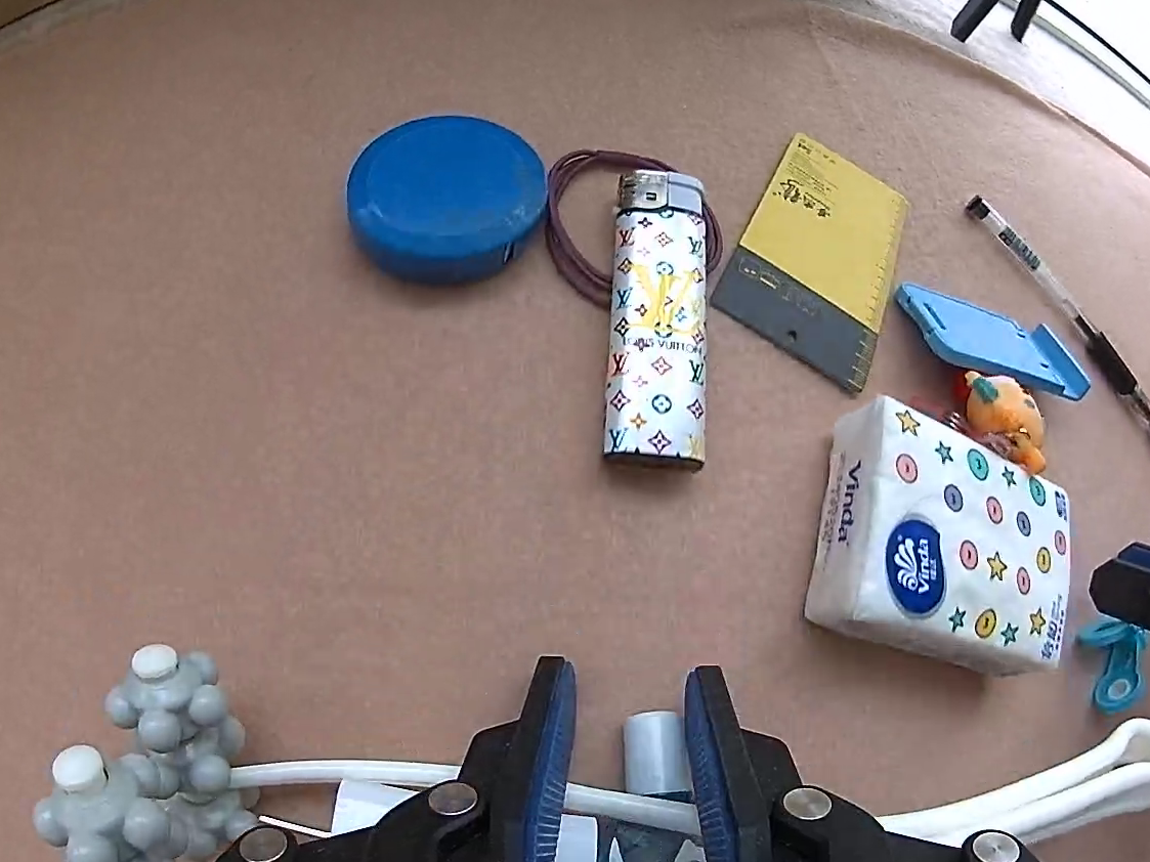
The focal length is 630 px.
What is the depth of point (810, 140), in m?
0.19
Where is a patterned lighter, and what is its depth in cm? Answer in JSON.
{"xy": [658, 338], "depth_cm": 13.8}
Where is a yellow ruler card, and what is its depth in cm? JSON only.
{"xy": [819, 255], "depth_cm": 17.3}
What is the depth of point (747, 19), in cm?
20.2
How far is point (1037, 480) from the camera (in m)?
0.15
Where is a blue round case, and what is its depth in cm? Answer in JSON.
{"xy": [448, 197], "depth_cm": 13.1}
